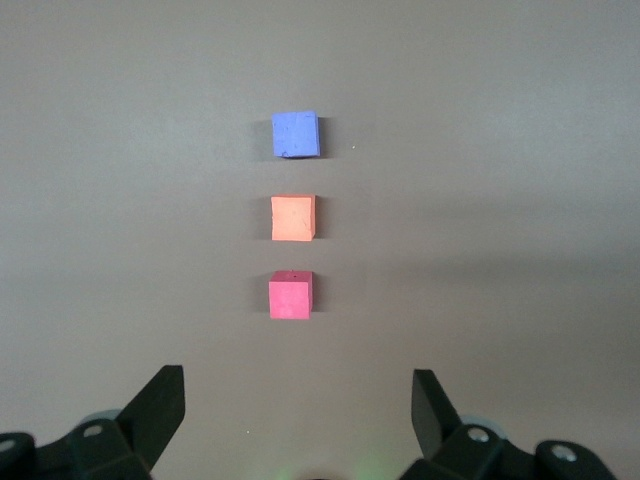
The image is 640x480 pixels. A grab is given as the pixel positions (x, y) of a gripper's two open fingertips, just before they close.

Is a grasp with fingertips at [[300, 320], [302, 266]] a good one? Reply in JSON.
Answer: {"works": true}

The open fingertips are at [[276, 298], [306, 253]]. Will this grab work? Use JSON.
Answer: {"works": false, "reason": "finger_hits_object"}

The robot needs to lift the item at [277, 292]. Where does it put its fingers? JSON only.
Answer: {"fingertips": [[266, 293], [318, 294]]}

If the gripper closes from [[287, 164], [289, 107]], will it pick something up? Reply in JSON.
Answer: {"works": true}

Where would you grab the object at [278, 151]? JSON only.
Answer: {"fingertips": [[270, 136], [326, 134]]}

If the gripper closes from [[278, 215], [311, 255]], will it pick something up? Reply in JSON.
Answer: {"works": false, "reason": "finger_hits_object"}

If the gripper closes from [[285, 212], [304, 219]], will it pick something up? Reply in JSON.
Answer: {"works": false, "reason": "too_narrow"}

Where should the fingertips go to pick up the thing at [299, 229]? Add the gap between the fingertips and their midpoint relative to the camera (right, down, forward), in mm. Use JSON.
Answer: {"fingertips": [[269, 216], [319, 216]], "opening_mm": 75, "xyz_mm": [-43, -42, 584]}

